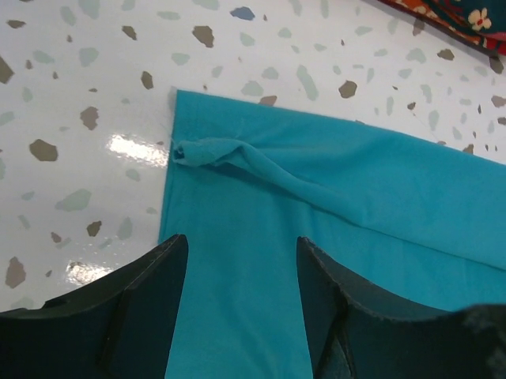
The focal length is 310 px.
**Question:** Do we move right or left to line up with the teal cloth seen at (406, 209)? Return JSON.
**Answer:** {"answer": "right"}

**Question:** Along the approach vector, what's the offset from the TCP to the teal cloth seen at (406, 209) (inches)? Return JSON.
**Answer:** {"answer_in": 3.6}

